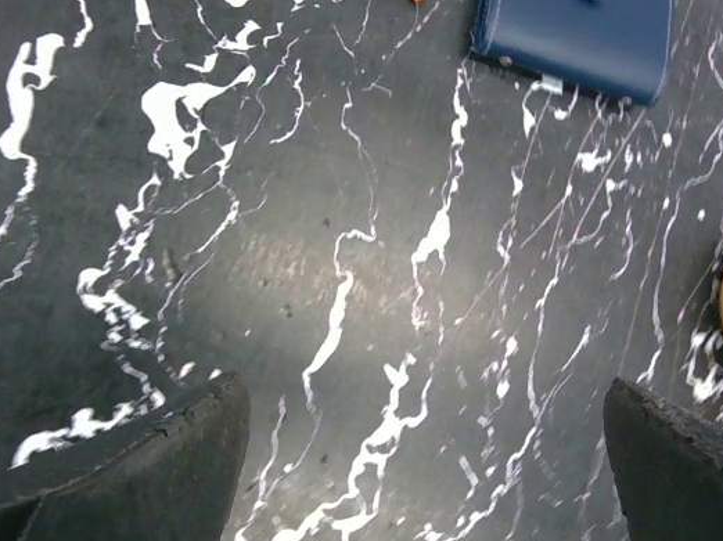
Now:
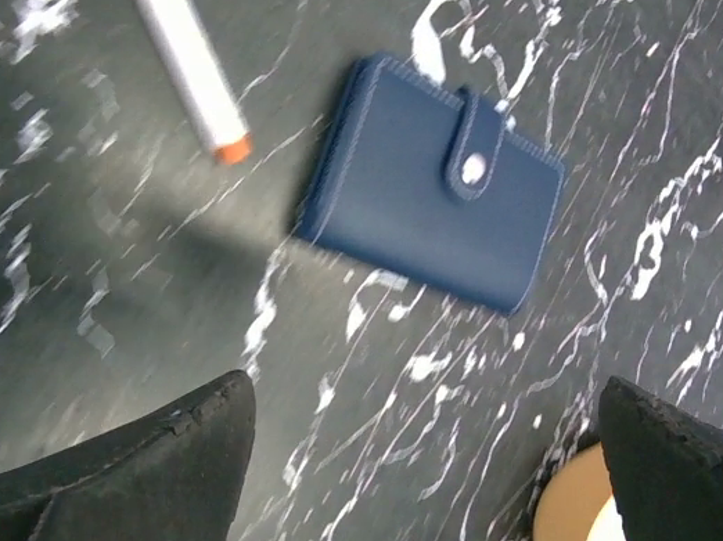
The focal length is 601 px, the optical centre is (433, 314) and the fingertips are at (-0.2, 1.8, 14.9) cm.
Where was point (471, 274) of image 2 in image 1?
[613, 71]
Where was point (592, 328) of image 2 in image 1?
out of view
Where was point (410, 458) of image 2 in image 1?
[595, 243]
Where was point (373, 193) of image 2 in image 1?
[524, 12]
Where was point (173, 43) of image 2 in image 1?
out of view
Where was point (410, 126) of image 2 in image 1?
out of view
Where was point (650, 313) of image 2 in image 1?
out of view
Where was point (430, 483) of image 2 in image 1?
[617, 267]
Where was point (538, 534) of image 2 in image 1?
out of view
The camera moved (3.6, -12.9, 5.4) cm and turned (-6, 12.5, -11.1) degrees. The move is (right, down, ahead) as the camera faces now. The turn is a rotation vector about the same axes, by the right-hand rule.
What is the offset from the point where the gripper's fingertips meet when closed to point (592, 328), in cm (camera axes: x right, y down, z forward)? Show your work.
In image 1: out of view, so can't triangulate
Depth ≈ 32.5 cm
Right of the camera = (x - centre x) · depth / focal length = (592 - 433) · 32.5 / 601 = 8.6 cm
Down from the camera = (y - centre y) · depth / focal length = (328 - 314) · 32.5 / 601 = 0.8 cm
From the fingertips = (right, down, depth) - fingertips = (8.6, 0.8, 32.5) - (-0.2, 1.8, 14.9) = (8.8, -1.0, 17.6) cm
Is that point where the fingertips would close? no
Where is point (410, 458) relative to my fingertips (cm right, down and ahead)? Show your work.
In image 1: (595, 243)
Lens distortion: small
With the camera's turn undone = (595, 243) rotated by (6, -12.5, 11.1) degrees = (479, 202)
Disparity in y = 202 - 458 = -256 px
Pixels from centre = 202 - 314 = -112 px
Depth = (focal length · move down - pixels from centre · move ahead) / disparity = (601 · (-12.9) - (-112) · 5.4) / (-256) = (-7752.9 - (-604.8)) / (-256) = -7148.1 / (-256) = 27.9 cm
Right of the camera = (x - centre x) · depth / focal length = (410 - 433) · 27.9 / 601 = -1.1 cm
Down from the camera = (y - centre y) · depth / focal length = (458 - 314) · 27.9 / 601 = 6.7 cm
From the fingertips = (right, down, depth) - fingertips = (-1.1, 6.7, 27.9) - (-0.2, 1.8, 14.9) = (-0.9, 4.9, 13.0) cm
Is that point where the fingertips would close? no
